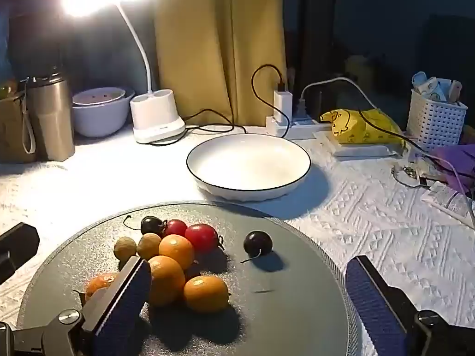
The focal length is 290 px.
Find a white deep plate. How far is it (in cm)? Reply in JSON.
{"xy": [247, 160], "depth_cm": 45.2}
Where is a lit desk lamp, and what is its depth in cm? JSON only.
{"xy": [155, 119], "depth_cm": 54.1}
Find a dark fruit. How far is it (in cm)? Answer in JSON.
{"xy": [152, 225], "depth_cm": 28.2}
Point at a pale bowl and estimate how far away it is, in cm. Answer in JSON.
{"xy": [99, 114], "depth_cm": 48.1}
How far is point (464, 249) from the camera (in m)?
0.27
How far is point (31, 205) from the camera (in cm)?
32.6
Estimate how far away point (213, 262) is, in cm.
27.0
